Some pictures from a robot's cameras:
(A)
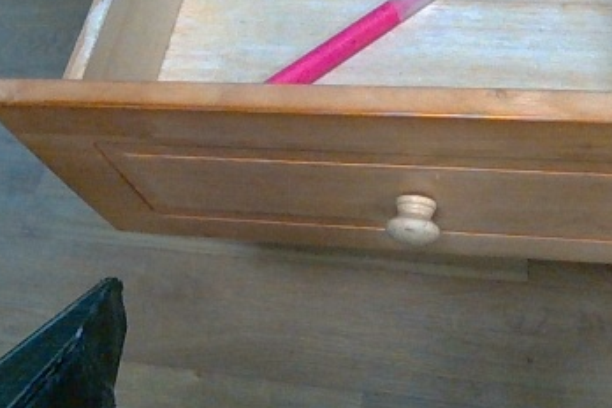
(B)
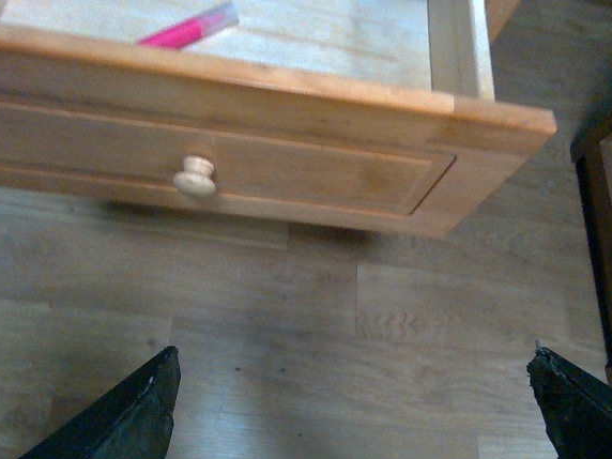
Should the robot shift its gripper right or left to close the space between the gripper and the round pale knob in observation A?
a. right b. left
a.
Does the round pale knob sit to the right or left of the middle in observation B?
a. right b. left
b.
